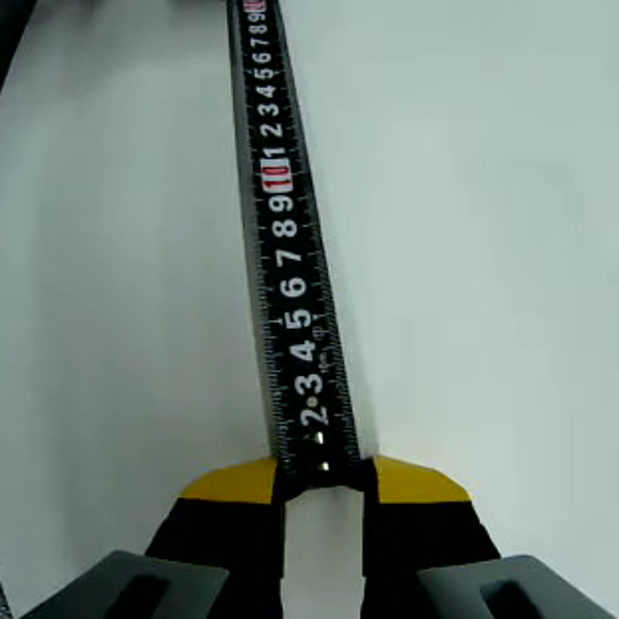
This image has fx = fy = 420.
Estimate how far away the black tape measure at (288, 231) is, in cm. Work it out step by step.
Actual size ~ 2.2 cm
Edge pixels: (248, 237), (319, 227)
Apparent size = sqrt((319 - 248)**2 + (237 - 227)**2) = 72 px
Distance from the camera = focal length * actual size / apparent size = 420 * 2.2 / 72 = 12.8 cm
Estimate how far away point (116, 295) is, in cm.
14.1
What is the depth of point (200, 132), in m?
0.161
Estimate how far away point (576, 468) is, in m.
0.117
